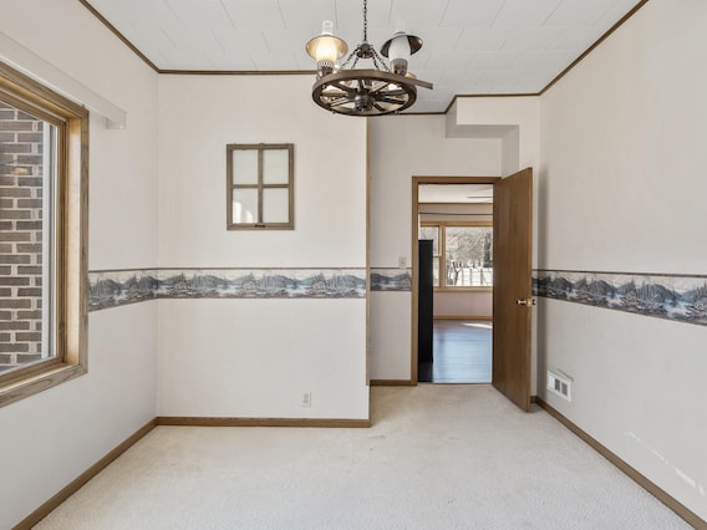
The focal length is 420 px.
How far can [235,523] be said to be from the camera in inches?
80.7

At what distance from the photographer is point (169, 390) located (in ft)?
10.8

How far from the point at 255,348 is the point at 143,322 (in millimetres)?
831

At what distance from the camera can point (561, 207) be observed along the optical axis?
3.44 metres

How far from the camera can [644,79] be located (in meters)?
2.46

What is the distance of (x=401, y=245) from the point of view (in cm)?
434

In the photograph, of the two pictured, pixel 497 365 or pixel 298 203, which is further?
pixel 497 365

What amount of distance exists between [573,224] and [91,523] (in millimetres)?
3559

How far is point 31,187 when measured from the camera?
2.22 meters

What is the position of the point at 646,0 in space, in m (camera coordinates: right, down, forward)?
(1.66, -1.50, 2.42)

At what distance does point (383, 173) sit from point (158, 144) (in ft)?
6.93

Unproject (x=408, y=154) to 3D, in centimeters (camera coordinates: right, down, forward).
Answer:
(56, -113, 432)

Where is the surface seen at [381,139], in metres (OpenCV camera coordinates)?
(0.28, -1.27, 4.31)

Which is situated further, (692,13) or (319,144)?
(319,144)

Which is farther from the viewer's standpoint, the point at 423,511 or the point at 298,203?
the point at 298,203

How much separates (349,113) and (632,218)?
185 centimetres

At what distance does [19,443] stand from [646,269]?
3.36 meters

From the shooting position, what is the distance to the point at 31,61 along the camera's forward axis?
190 centimetres

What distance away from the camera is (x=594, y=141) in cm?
297

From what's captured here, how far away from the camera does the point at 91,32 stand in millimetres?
2447

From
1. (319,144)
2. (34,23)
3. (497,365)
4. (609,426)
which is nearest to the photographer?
(34,23)

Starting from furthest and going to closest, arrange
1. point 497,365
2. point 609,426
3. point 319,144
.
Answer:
point 497,365
point 319,144
point 609,426

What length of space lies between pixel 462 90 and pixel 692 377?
2.74m
